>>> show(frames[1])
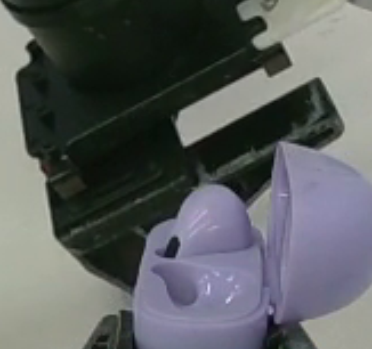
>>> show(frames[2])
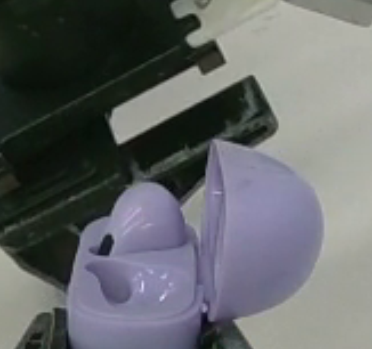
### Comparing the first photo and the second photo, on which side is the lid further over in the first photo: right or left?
right

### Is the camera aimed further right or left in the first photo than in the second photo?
left

